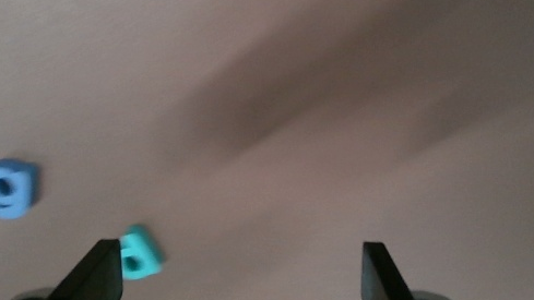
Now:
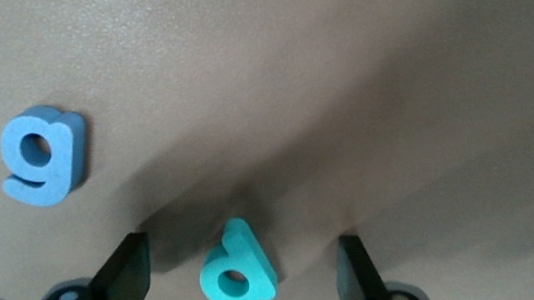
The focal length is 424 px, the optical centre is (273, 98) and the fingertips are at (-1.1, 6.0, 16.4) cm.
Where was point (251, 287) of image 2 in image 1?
[145, 265]
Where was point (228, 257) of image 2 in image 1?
[130, 248]
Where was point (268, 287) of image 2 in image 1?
[156, 265]
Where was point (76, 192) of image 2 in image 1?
[33, 209]
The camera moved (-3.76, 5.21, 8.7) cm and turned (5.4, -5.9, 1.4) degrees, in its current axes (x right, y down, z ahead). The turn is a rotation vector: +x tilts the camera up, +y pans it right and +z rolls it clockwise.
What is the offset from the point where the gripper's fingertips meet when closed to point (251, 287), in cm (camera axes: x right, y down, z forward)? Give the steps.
In image 1: (145, 265)
Lens distortion: small
Without the rotation = (145, 265) rotated by (-5.4, 5.9, -1.4) degrees = (192, 311)
Disparity in x = 192 - 251 = -59 px
Pixels from centre = 192 - 273 = -81 px
Depth = (focal length · move right - pixels from centre · move ahead) / disparity = (424 · (-3.76) - (-81) · 8.7) / (-59) = (-1594.24 - (-704.7)) / (-59) = -889.54 / (-59) = 15.1 cm
Right of the camera = (x - centre x) · depth / focal length = (251 - 273) · 15.1 / 424 = -0.8 cm
Down from the camera = (y - centre y) · depth / focal length = (287 - 98) · 15.1 / 424 = 6.7 cm
From the fingertips = (right, down, depth) - fingertips = (-0.8, 6.7, 15.1) - (-1.1, 6.0, 16.4) = (0.3, 0.7, -1.3) cm
Would closing now pinch that exact spot? yes
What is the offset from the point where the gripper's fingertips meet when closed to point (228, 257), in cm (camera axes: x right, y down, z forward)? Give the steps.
In image 1: (130, 248)
Lens distortion: small
Without the rotation = (130, 248) rotated by (-5.4, 5.9, -1.4) degrees = (177, 293)
Disparity in x = 177 - 228 = -51 px
Pixels from centre = 177 - 273 = -96 px
Depth = (focal length · move right - pixels from centre · move ahead) / disparity = (424 · (-3.76) - (-96) · 8.7) / (-51) = (-1594.24 - (-835.2)) / (-51) = -759.04 / (-51) = 14.9 cm
Right of the camera = (x - centre x) · depth / focal length = (228 - 273) · 14.9 / 424 = -1.6 cm
Down from the camera = (y - centre y) · depth / focal length = (257 - 98) · 14.9 / 424 = 5.6 cm
From the fingertips = (right, down, depth) - fingertips = (-1.6, 5.6, 14.9) - (-1.1, 6.0, 16.4) = (-0.5, -0.4, -1.5) cm
Would closing now pinch that exact spot? yes
